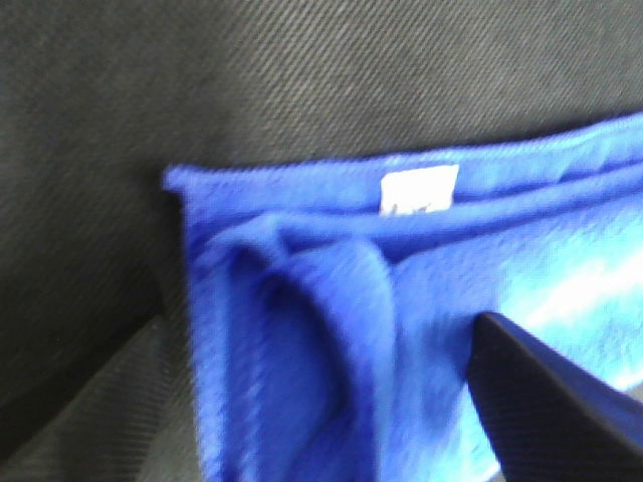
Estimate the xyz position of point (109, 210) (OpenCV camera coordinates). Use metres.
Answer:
(-0.047, -0.002, 0.111)

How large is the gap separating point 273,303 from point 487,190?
0.252ft

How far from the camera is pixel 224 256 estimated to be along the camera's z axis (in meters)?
0.115

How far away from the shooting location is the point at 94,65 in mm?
105

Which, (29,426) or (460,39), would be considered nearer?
(29,426)

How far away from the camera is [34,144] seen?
0.102 metres

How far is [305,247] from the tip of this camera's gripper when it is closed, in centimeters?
2.5

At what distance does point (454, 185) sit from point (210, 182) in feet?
0.234

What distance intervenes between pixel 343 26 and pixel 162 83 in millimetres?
48

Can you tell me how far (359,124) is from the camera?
0.134 m

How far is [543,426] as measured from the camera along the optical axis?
3.48 inches

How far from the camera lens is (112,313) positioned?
114 millimetres

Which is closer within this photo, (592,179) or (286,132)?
(286,132)

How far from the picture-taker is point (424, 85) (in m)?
0.141

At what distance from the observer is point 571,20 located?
6.34 inches

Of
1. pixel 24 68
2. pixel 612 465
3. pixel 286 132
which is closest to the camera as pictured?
pixel 612 465

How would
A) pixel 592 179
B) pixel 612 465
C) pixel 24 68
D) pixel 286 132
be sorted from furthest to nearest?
pixel 592 179 → pixel 286 132 → pixel 24 68 → pixel 612 465

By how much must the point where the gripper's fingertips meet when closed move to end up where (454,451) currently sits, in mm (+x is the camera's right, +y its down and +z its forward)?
(33, 25, 0)

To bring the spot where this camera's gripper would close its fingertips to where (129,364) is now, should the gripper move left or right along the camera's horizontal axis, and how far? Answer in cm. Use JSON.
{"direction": "left", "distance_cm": 3.7}

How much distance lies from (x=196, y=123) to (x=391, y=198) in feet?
0.182

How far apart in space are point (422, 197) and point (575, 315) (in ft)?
0.179

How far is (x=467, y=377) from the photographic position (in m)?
0.122

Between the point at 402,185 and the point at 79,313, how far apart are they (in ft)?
0.284

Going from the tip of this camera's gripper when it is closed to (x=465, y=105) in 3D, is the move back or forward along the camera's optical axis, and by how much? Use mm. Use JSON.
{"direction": "forward", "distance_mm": 28}

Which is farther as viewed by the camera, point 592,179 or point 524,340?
point 592,179

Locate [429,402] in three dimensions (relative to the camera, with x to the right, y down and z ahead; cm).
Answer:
(2.6, 4.3, 11.8)

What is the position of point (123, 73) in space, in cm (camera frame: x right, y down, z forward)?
(-4.2, -3.1, 10.7)
